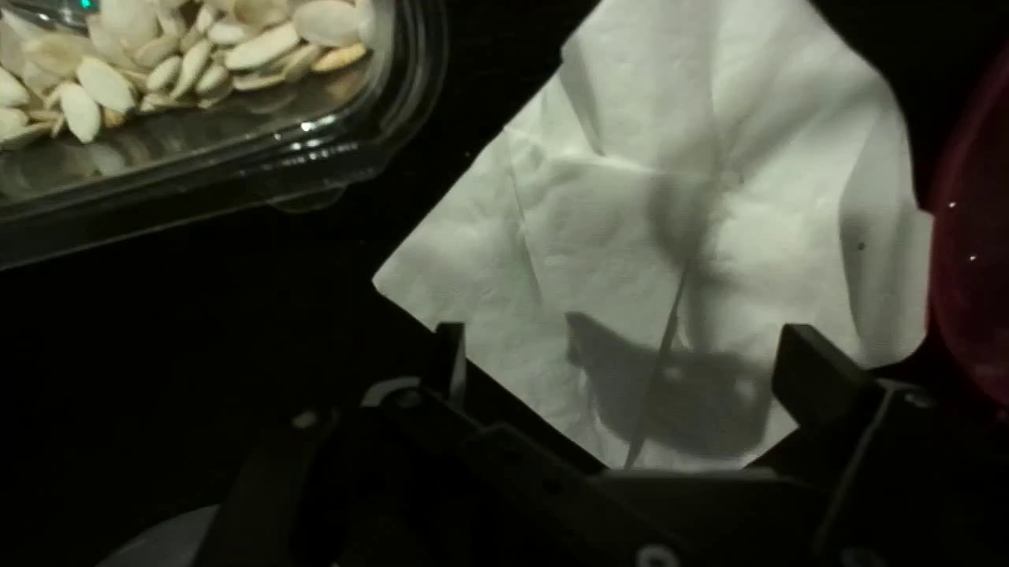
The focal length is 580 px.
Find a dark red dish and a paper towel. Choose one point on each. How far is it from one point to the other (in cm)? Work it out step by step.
Dark red dish: pixel (973, 315), depth ≈ 19.8 cm
Paper towel: pixel (614, 212), depth ≈ 19.0 cm
Difference across the image ≈ 12.9 cm
Depth difference = 19.8 − 19.0 = 0.8 cm
Straight-line distance = √(difference across the image² + depth difference²) = √(12.9² + 0.8²) = 12.9 cm
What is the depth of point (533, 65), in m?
0.174
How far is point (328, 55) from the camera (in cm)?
15.2
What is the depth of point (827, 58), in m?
0.166
